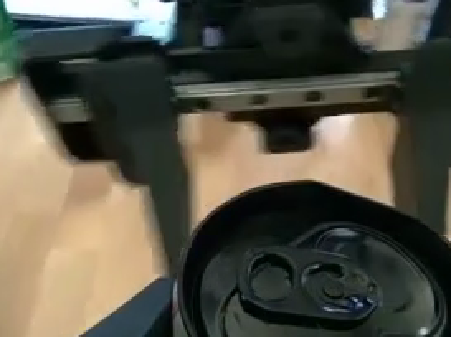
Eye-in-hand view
What is the distance between the camera and the dark pull-tab lid at pixel (304, 286), in mm? A rough figure will do. Digits only. 88
How big is the dark pull-tab lid at pixel (304, 286) along its longest side, in mm? A rough figure will do. Digits only. 24
What is the depth value of the black can, in mm? A rough figure will do. Digits only. 84
